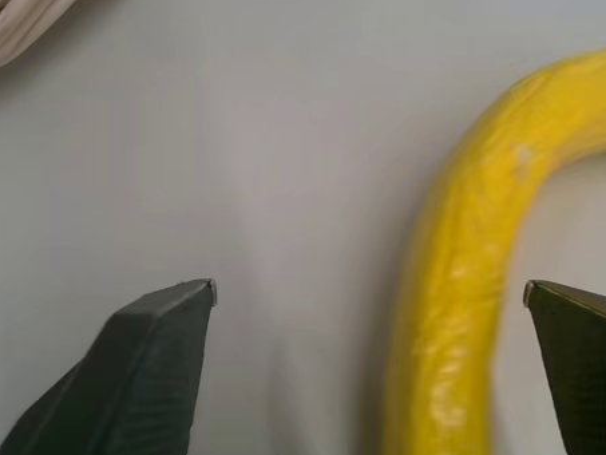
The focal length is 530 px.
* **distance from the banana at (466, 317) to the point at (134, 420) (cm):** 6.3
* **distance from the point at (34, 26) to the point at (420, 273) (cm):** 10.3
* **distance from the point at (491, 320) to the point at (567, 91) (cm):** 5.6
